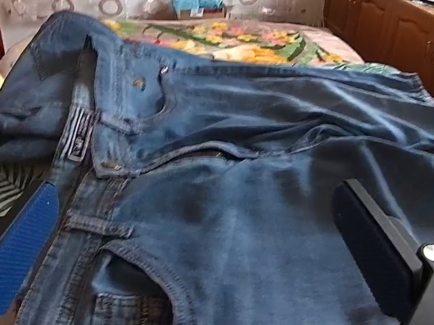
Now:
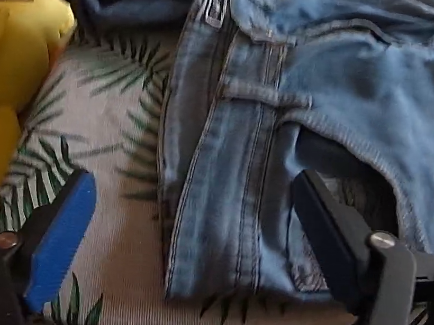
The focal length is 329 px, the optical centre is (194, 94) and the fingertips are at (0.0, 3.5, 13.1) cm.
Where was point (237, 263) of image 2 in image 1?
out of view
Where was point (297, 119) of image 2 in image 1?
[111, 249]
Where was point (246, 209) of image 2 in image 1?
[64, 311]
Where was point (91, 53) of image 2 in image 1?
out of view
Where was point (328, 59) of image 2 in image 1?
[163, 188]
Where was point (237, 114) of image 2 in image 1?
[73, 241]
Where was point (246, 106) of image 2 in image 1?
[80, 235]
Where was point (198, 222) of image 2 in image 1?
[31, 316]
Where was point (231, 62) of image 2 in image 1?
[78, 197]
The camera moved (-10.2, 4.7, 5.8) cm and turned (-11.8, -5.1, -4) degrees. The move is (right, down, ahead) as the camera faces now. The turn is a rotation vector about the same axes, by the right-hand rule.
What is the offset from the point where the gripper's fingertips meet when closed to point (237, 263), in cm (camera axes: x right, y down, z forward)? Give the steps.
Match in image 1: out of view, so can't triangulate
Depth by eye ≈ 12.6 cm
Right of the camera ≈ 1.8 cm
Down from the camera ≈ 7.2 cm
Offset = (right, down, depth) − fingertips = (1.8, 7.2, 12.6) − (0.0, 3.5, 13.1) = (1.8, 3.7, -0.5) cm
Between the fingers? no
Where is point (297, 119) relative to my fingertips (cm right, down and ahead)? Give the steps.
Match in image 1: (111, 249)
Lens distortion: too large to triangulate
Depth by eye ≈ 17.5 cm
Right of the camera ≈ 5.7 cm
Down from the camera ≈ 1.4 cm
Offset = (right, down, depth) − fingertips = (5.7, 1.4, 17.5) − (0.0, 3.5, 13.1) = (5.7, -2.1, 4.4) cm
Between the fingers? no
